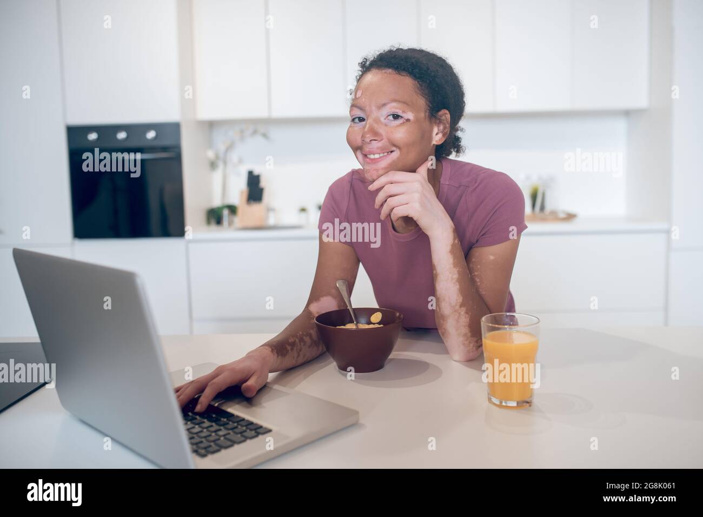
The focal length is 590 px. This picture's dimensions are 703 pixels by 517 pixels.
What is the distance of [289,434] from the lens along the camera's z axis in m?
0.74

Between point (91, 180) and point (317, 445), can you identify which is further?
point (91, 180)

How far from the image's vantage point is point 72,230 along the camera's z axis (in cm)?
278

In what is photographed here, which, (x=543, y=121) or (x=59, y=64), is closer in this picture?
(x=59, y=64)

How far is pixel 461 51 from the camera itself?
2861 mm

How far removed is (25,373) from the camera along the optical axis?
1.04 m

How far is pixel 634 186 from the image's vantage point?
10.3 feet

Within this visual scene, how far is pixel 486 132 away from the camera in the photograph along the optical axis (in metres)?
3.22

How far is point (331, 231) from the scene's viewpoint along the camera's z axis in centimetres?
136

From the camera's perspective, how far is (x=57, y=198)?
2762 millimetres

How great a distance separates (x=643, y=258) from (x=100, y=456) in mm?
2642

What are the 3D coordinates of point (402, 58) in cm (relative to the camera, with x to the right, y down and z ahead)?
(11, -45, 134)

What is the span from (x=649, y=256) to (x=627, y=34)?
1070mm

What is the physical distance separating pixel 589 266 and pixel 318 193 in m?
1.44

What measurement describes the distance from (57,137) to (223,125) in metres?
0.85

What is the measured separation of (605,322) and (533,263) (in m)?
0.46

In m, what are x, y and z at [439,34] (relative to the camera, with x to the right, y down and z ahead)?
(0.42, -1.07, 2.85)

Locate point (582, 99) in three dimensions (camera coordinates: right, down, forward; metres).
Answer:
(1.13, -0.78, 2.90)

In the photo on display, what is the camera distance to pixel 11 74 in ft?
8.89
